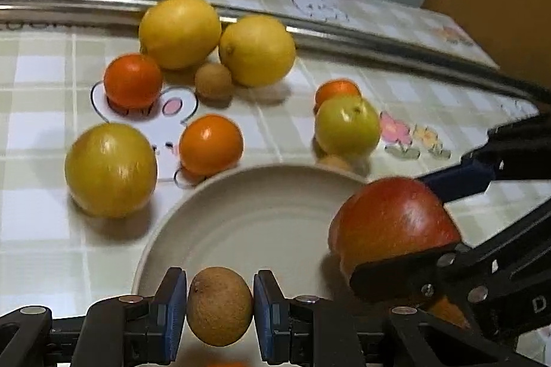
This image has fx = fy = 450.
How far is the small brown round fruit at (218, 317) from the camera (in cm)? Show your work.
True span ≈ 2.9 cm
Endpoints: (216, 346), (223, 267)
Span in pixels = sqrt((223 - 216)^2 + (346 - 267)^2) = 79 px
Distance from the camera = focal length * true span / span in pixels = 450 * 2.9 / 79 = 16.5 cm
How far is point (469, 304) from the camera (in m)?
0.118
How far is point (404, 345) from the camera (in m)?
0.080
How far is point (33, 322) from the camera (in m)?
0.094
